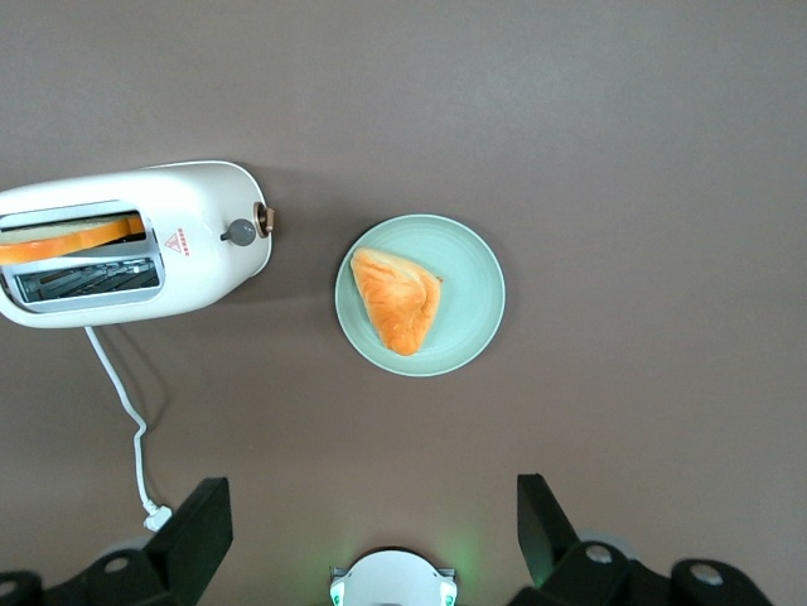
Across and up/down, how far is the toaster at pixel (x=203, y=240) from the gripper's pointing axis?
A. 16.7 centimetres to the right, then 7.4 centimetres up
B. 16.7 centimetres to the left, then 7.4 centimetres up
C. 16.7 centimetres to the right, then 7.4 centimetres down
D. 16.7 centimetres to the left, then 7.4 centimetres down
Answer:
B
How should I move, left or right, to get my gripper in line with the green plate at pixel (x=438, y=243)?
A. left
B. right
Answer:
B
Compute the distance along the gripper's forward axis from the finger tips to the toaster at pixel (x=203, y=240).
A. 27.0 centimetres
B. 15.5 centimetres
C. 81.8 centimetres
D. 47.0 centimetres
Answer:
A
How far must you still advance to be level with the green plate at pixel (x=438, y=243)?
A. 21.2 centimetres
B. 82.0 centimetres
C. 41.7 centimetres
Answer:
C
